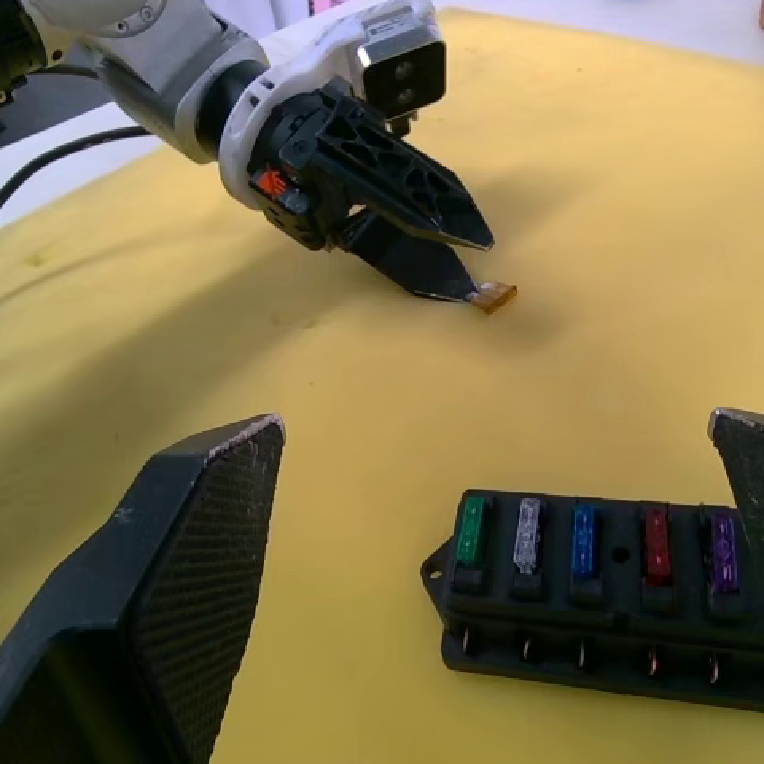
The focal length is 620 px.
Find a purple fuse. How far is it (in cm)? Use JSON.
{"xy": [723, 529], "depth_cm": 15.2}
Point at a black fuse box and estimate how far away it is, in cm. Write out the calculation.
Position in the image: (631, 597)
Edge pixels: (609, 689), (634, 502)
Size in the image = sqrt((634 - 609)^2 + (689 - 502)^2) = 189 px
Actual size: about 4.8 cm
Distance from the camera = focal length * actual size / size in the image = 620 * 4.8 / 189 = 15.7 cm
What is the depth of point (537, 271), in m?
0.283
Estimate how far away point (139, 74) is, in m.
0.253
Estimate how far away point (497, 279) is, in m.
0.283
